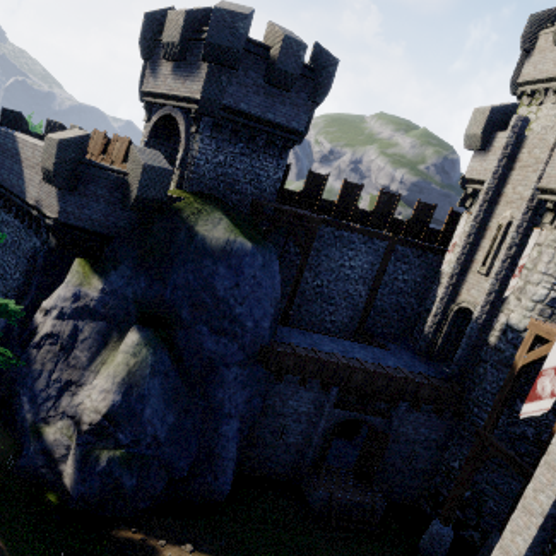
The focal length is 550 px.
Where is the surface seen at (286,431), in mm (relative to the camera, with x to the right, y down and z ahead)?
(262, 6480, 22877)

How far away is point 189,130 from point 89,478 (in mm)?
14310

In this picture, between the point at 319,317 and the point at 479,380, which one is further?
the point at 319,317

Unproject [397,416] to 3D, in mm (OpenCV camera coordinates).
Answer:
(4829, 5848, 23649)

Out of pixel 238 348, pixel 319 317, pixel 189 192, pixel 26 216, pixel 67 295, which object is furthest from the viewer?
pixel 319 317

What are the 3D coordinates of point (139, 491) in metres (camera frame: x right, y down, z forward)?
(-4.80, 7.40, 17.86)

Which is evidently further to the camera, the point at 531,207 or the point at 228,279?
the point at 531,207

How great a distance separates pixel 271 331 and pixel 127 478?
327 inches

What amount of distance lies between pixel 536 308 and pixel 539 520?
885 cm

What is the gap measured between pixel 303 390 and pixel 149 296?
7.44 metres

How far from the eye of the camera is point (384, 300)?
30.2 m

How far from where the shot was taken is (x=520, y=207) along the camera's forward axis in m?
24.1

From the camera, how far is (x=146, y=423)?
18.1m

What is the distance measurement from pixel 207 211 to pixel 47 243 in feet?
23.9

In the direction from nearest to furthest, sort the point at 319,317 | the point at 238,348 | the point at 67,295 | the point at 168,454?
the point at 168,454 → the point at 67,295 → the point at 238,348 → the point at 319,317

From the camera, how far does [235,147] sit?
2373cm

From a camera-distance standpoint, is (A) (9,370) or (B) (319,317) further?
(B) (319,317)

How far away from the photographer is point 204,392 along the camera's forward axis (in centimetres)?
2031

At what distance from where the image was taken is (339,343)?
25665mm

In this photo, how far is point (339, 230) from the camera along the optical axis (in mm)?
28725

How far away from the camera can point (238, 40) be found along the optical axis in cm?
2098

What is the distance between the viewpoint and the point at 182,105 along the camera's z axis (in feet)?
75.1

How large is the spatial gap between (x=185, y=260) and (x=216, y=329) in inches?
114
